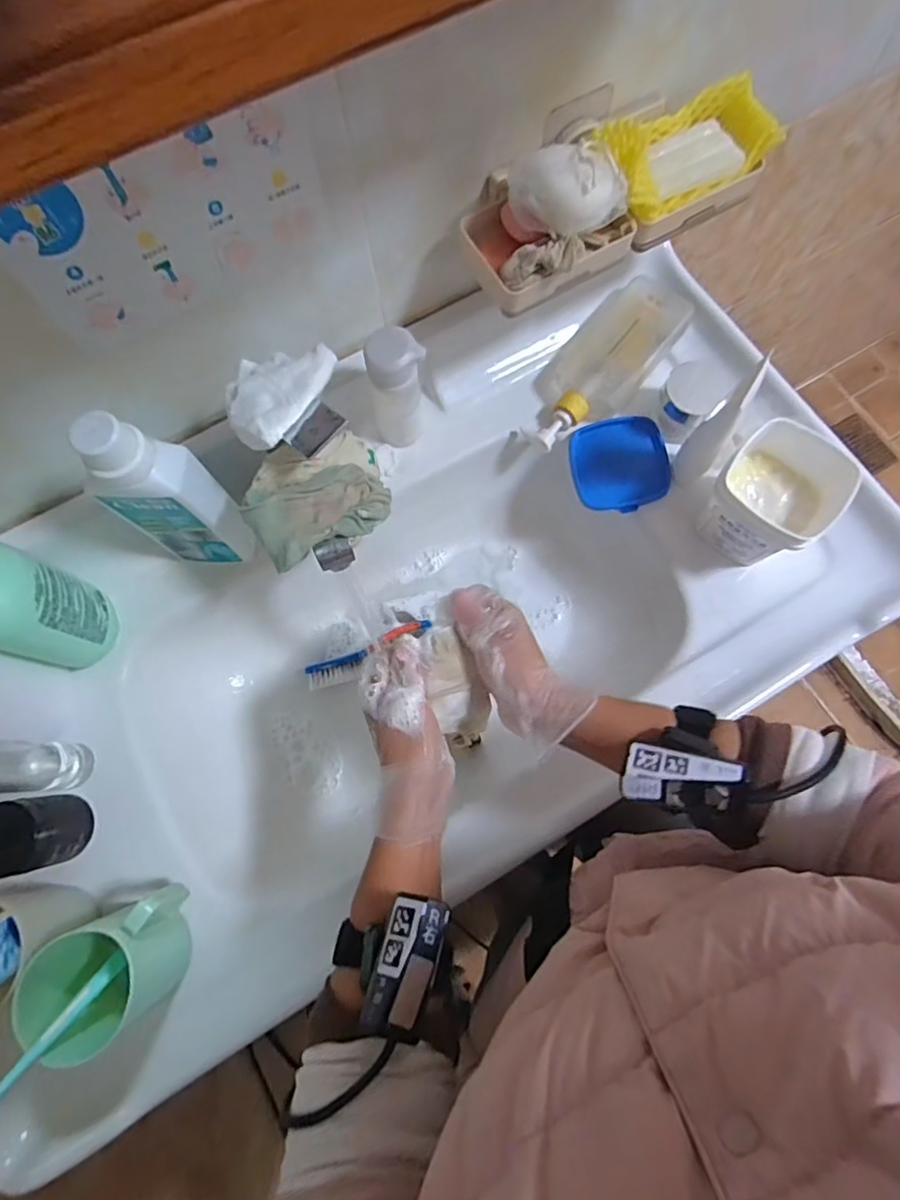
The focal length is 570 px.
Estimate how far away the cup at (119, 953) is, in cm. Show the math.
Opposite edges: (11, 1027), (191, 941)
Actual size ≈ 15.0 cm
Size in pixels = √((191 - 11)² + (1027 - 941)²) = 199 px
Distance from the camera = focal length × actual size / size in pixels = 570 × 15.0 / 199 = 43.0 cm
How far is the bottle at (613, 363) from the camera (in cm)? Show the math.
Opposite edges: (666, 289), (540, 443)
Actual size ≈ 20.6 cm
Size in pixels = √((666 - 540)² + (443 - 289)²) = 199 px
Distance from the camera = focal length × actual size / size in pixels = 570 × 20.6 / 199 = 59.0 cm
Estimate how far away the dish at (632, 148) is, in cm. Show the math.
Opposite edges: (465, 255), (761, 102)
Actual size ≈ 27.0 cm
Size in pixels = √((761 - 465)² + (255 - 102)²) = 333 px
Distance from the camera = focal length × actual size / size in pixels = 570 × 27.0 / 333 = 46.2 cm
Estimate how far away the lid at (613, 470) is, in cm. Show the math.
Opposite edges: (569, 464), (671, 464)
Actual size ≈ 10.5 cm
Size in pixels = 671 - 569 = 102 px
Distance from the camera = focal length × actual size / size in pixels = 570 × 10.5 / 102 = 58.7 cm
